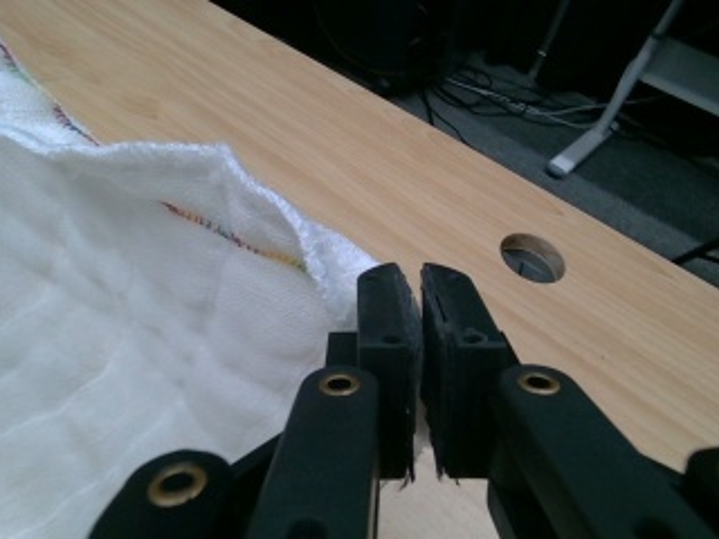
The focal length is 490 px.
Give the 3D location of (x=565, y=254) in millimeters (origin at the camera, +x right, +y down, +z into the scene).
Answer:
(155, -11, 365)

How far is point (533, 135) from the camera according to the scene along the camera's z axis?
5.894 feet

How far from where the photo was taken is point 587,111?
190.1cm

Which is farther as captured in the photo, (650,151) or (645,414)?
(650,151)

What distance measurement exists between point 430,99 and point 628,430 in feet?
5.71

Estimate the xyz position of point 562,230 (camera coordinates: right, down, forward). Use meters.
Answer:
(0.162, -0.031, 0.384)

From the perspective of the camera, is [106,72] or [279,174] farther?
[106,72]

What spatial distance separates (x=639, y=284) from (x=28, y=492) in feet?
1.26

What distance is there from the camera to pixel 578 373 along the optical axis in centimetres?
29.4

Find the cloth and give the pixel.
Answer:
(86, 326)

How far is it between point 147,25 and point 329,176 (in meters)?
0.28

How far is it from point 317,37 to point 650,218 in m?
1.25

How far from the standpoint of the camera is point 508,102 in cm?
190.6

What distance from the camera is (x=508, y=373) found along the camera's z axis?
0.07 metres

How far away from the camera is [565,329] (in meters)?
0.32

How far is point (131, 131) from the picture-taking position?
0.38m

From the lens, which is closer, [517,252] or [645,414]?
[645,414]

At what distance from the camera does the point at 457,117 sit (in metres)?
1.79
